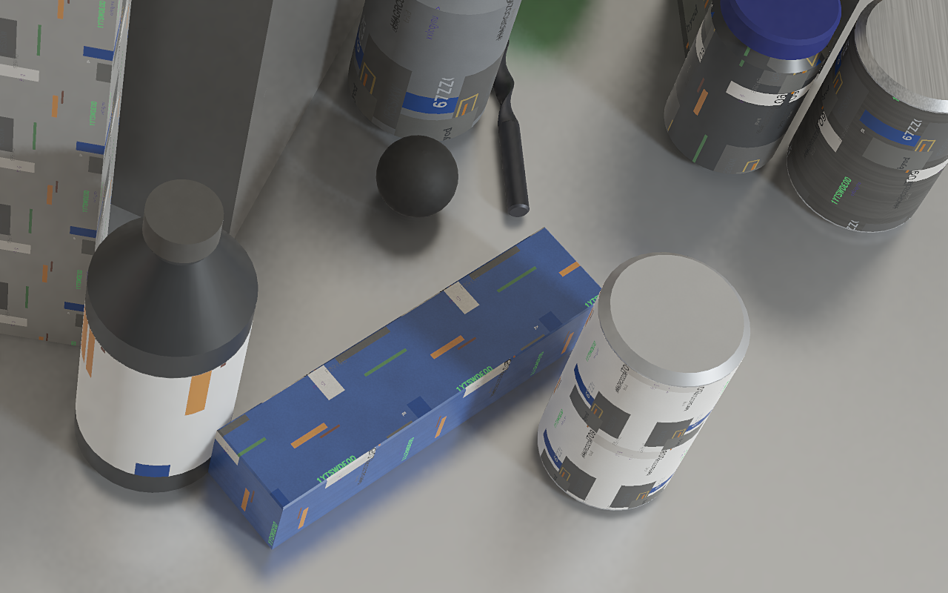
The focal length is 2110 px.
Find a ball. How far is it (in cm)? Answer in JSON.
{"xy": [417, 176], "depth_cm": 99.9}
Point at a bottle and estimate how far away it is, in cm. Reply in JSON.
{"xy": [163, 341], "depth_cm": 82.3}
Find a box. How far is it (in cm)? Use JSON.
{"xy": [402, 388], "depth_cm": 93.0}
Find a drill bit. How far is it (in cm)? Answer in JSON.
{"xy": [510, 144], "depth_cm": 105.2}
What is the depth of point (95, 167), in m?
0.839
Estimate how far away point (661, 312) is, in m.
0.879
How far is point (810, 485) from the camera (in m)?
0.993
